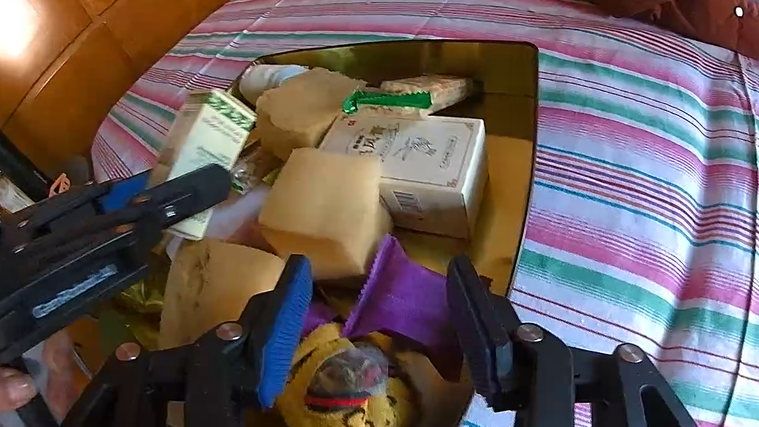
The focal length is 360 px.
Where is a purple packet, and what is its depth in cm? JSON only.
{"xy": [403, 299], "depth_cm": 15.6}
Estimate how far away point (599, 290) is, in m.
0.160
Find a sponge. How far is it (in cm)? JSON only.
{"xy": [297, 113], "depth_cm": 23.8}
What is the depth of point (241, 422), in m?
0.050
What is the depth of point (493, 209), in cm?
21.4
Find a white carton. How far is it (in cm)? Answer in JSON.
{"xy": [432, 184], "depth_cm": 17.9}
